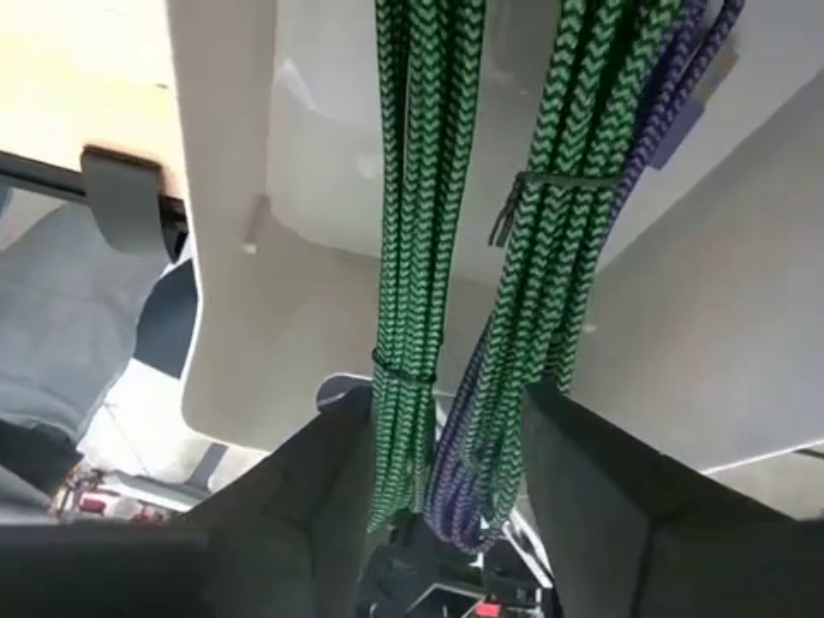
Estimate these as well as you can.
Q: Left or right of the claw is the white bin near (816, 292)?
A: Right.
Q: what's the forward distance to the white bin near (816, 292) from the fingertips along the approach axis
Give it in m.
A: 0.013 m in the pointing direction.
